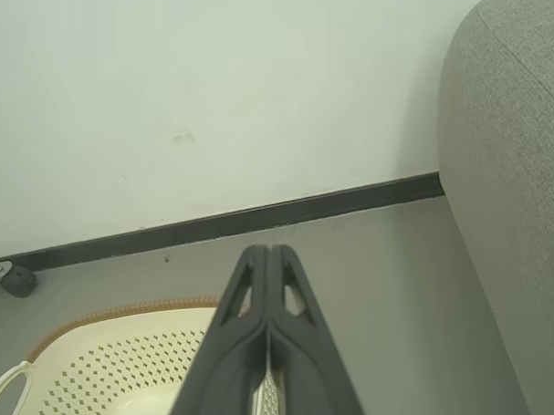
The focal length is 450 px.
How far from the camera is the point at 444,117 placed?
0.522 metres

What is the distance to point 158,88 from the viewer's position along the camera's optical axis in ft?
2.121

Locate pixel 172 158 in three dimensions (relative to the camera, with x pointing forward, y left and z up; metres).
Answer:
(0.719, 0.163, 0.077)

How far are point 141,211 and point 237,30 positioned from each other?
36.5cm

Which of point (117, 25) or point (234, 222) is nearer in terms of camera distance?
point (117, 25)

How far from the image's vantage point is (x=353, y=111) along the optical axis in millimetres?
644

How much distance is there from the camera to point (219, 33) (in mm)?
591

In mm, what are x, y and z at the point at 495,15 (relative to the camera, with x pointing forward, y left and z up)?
(417, -201, 177)

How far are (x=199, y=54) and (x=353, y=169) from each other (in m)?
0.280

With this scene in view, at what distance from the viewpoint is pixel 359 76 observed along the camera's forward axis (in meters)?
0.611

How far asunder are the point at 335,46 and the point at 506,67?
0.268 metres

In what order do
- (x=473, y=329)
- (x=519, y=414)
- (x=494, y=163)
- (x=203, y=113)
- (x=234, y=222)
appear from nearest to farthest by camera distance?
(x=494, y=163) < (x=519, y=414) < (x=473, y=329) < (x=203, y=113) < (x=234, y=222)

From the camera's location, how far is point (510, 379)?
47.3 cm

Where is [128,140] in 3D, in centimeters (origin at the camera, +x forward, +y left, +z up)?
(70.4, 22.8, 10.3)

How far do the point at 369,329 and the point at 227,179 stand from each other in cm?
33.0

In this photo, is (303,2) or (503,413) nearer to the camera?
(503,413)

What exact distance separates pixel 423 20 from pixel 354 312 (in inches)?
15.04

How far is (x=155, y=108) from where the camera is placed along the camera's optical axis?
26.27 inches

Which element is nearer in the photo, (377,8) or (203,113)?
(377,8)

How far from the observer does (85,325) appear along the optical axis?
1.761 feet

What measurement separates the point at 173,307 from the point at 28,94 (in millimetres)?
402

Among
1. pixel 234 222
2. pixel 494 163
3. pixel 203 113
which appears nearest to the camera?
pixel 494 163

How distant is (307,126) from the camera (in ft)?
2.178
